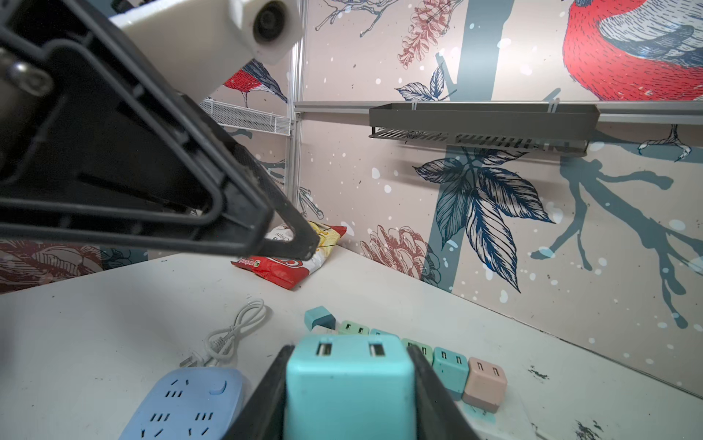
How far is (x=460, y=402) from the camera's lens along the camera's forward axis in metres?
0.31

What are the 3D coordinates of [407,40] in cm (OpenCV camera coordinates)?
(15.3, -44.0, 66.1)

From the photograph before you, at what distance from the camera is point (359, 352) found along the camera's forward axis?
81mm

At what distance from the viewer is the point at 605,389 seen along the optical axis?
39.1 cm

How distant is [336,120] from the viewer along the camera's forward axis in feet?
2.72

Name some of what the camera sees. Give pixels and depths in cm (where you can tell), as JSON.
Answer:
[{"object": "coiled white cable", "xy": [231, 331]}, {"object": "plug", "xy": [348, 380], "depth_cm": 7.3}]

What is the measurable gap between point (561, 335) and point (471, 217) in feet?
0.97

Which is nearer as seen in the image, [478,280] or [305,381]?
[305,381]

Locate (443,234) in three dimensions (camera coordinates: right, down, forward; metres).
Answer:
(0.250, 0.046, 0.664)

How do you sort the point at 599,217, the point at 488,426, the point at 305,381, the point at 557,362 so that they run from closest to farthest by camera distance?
1. the point at 305,381
2. the point at 488,426
3. the point at 557,362
4. the point at 599,217

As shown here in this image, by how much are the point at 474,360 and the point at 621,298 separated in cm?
39.8

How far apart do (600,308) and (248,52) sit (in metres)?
0.71

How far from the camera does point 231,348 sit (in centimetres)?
37.3

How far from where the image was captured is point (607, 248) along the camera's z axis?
1.568 feet

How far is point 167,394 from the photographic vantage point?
273mm

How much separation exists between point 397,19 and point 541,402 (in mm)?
827

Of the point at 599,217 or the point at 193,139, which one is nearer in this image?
the point at 193,139

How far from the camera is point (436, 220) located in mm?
672
